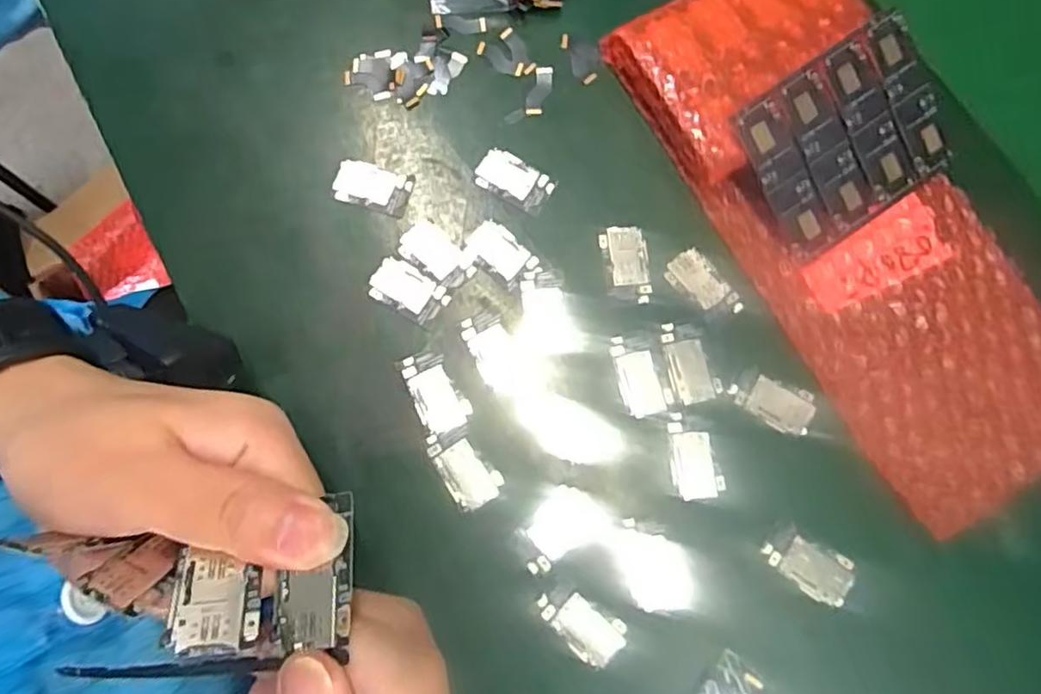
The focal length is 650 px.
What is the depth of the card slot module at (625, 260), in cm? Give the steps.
Edge pixels: (620, 226), (640, 304)
Actual size: about 3.9 cm
Size in pixels = sqrt((640 - 620)^2 + (304 - 226)^2) = 81 px
Distance = focal length * actual size / size in pixels = 650 * 3.9 / 81 = 31.3 cm
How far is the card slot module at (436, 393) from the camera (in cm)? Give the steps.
Edge pixels: (421, 353), (455, 435)
Actual size: about 4.1 cm
Size in pixels = sqrt((455 - 421)^2 + (435 - 353)^2) = 89 px
Distance = focal length * actual size / size in pixels = 650 * 4.1 / 89 = 29.9 cm
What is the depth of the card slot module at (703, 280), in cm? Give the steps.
Edge pixels: (681, 252), (734, 313)
Actual size: about 3.9 cm
Size in pixels = sqrt((734 - 681)^2 + (313 - 252)^2) = 81 px
Distance = focal length * actual size / size in pixels = 650 * 3.9 / 81 = 31.3 cm
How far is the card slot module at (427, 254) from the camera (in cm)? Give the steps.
Edge pixels: (402, 234), (465, 277)
Actual size: about 3.7 cm
Size in pixels = sqrt((465 - 402)^2 + (277 - 234)^2) = 76 px
Distance = focal length * actual size / size in pixels = 650 * 3.7 / 76 = 31.6 cm
